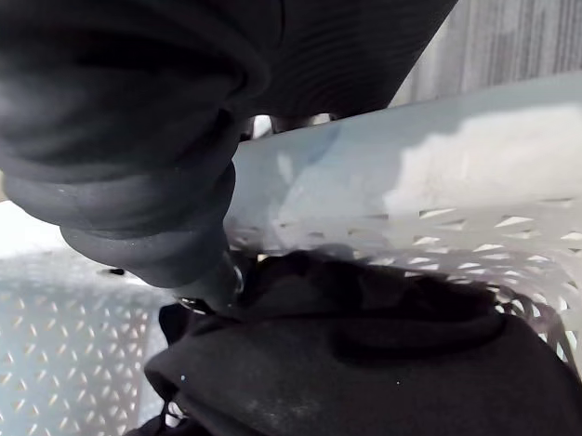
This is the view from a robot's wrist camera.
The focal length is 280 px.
Am I right that the spot at [52, 36] is closer to the camera than the spot at [522, 146], or not? True or false?
true

Tell me if the spot at [419, 106] is farther away than the spot at [39, 177]. True or false?
true

If I'm looking through this camera, how far away is the spot at [565, 119]?
65 mm

